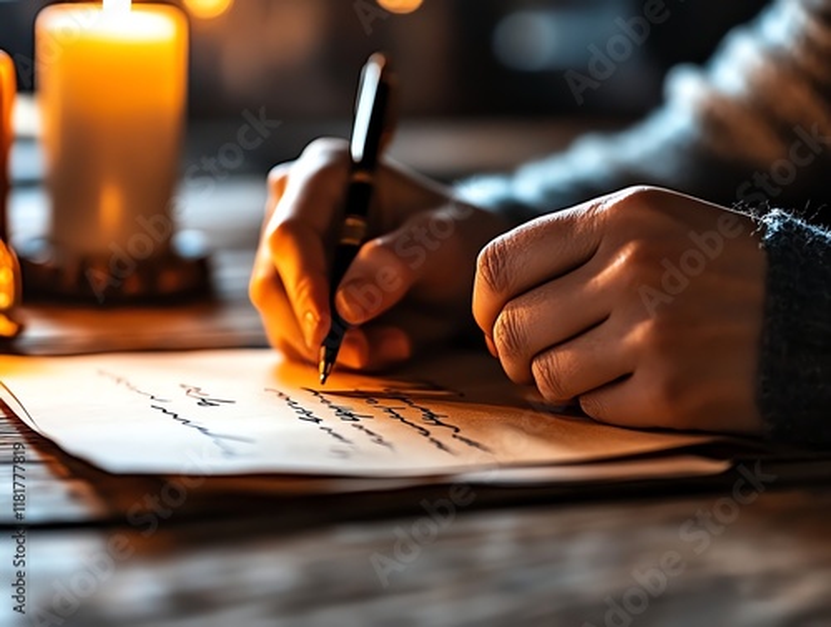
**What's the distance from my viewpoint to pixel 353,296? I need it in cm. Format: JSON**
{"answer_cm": 71.8}

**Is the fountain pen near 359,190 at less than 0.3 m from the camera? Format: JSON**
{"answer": false}

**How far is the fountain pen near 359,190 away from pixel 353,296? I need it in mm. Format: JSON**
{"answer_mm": 62}

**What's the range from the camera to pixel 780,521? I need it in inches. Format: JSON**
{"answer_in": 23.5}

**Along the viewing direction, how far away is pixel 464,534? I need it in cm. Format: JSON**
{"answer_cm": 58.0}

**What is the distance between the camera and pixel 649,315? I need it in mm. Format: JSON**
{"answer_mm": 658}

